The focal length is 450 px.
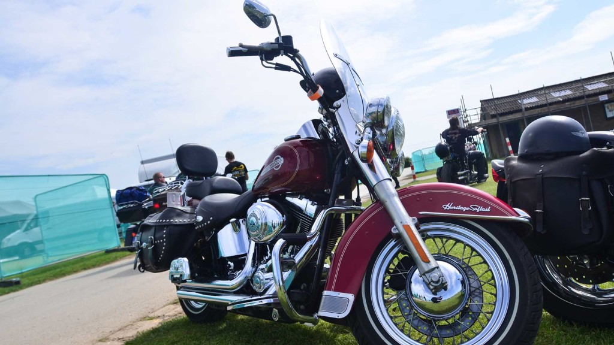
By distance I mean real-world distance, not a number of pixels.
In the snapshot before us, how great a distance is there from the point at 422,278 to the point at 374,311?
28cm

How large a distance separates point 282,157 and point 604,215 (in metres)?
1.70

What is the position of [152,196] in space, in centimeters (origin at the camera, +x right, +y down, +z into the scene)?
(-240, 38, 695)

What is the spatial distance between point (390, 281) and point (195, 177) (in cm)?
220

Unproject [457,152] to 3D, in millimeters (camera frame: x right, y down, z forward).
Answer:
(3401, -453, 10148)

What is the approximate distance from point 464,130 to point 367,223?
849 cm

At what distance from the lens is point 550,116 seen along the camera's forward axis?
8.23 ft

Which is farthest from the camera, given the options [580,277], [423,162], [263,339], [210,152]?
[423,162]

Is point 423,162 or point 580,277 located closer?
point 580,277

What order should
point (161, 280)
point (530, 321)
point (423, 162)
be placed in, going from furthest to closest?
1. point (423, 162)
2. point (161, 280)
3. point (530, 321)

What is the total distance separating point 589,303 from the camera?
2.38m

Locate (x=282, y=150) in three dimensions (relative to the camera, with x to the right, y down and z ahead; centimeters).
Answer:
(-15, -13, 277)

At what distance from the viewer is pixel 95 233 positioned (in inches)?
468

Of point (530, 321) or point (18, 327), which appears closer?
point (530, 321)

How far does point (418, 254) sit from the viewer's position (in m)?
2.08

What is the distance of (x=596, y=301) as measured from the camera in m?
2.36

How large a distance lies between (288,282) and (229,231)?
833 millimetres

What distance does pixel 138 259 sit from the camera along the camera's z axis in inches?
150

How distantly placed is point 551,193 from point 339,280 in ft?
3.76

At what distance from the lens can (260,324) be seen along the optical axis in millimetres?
3521

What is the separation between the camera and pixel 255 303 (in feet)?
8.59

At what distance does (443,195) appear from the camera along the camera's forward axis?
7.15ft

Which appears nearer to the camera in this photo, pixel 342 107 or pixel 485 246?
pixel 485 246
